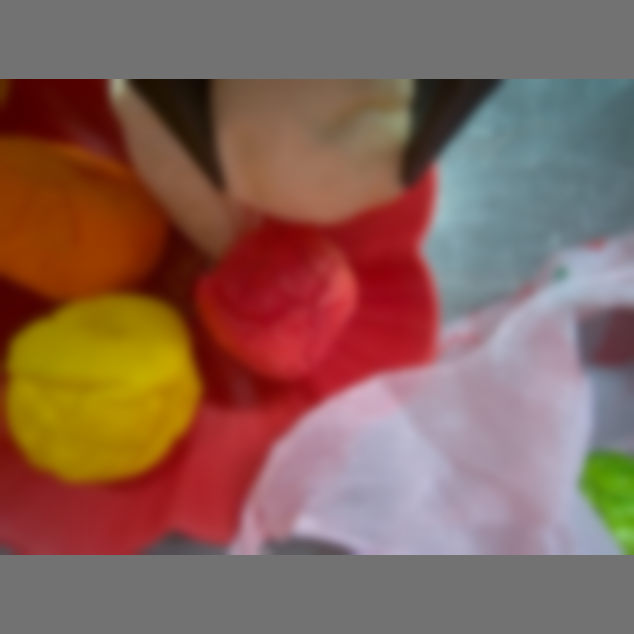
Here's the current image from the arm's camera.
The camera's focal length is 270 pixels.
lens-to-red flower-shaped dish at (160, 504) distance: 11.9 cm
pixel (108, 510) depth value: 11.7 cm
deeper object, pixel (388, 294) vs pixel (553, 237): pixel (553, 237)
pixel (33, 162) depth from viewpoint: 10.0 cm
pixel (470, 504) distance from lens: 10.6 cm
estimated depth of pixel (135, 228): 12.0 cm
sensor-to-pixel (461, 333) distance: 18.2 cm
